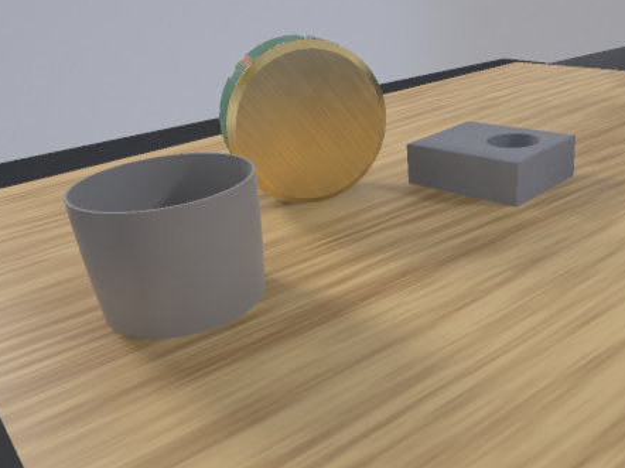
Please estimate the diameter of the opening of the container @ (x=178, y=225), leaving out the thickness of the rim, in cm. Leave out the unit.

6.8

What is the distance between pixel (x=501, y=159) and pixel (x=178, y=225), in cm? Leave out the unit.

17.2

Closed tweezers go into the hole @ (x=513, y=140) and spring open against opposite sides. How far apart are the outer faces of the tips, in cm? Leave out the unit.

2.8

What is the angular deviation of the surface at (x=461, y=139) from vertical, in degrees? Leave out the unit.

90

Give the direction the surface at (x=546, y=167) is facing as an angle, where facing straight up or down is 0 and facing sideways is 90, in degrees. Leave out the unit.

90

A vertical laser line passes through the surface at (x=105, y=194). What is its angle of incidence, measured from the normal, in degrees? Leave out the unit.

88

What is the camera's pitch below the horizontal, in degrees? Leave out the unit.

22

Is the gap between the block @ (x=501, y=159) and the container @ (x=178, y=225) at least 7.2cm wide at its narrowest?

yes

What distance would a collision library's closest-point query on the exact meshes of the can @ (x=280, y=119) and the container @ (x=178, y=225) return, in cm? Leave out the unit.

5.1

